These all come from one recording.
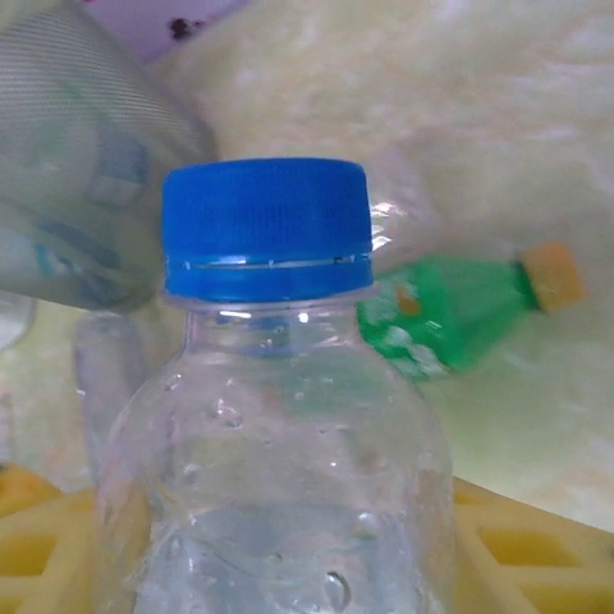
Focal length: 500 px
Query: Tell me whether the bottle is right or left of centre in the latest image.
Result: Right.
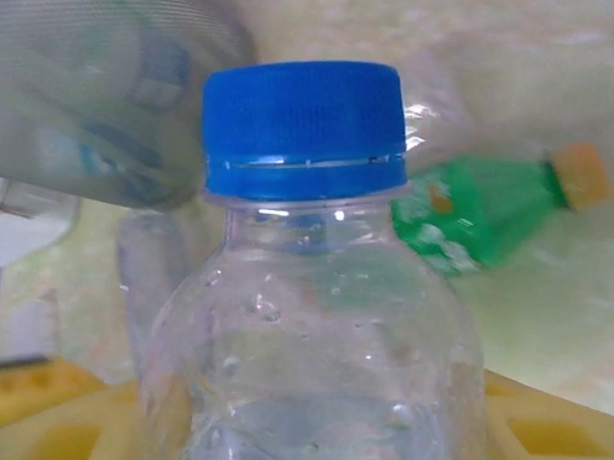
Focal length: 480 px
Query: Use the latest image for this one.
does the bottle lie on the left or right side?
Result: Right.
